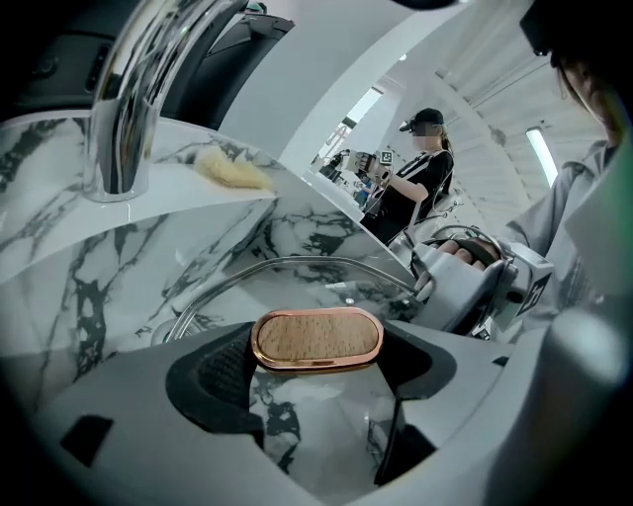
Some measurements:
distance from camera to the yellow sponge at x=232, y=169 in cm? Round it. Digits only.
16
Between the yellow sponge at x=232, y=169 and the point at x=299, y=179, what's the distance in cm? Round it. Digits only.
10
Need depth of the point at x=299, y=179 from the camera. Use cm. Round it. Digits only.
21
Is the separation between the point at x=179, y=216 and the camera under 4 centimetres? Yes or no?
no
